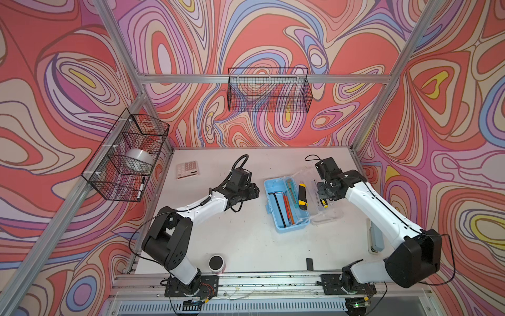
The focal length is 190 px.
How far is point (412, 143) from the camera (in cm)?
81.4
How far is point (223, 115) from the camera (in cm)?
110.8
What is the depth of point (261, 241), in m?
0.862
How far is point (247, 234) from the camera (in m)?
0.900
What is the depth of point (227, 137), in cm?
122.1
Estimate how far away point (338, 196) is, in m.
0.734
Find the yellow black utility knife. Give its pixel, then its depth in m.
(303, 205), 0.881 m
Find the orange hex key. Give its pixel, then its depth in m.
(291, 215), 0.934 m
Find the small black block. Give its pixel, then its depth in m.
(309, 265), 0.795 m
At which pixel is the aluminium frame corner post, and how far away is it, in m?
(373, 118), 1.089 m
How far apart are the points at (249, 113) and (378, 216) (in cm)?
82.2
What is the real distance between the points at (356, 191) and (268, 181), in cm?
50.8
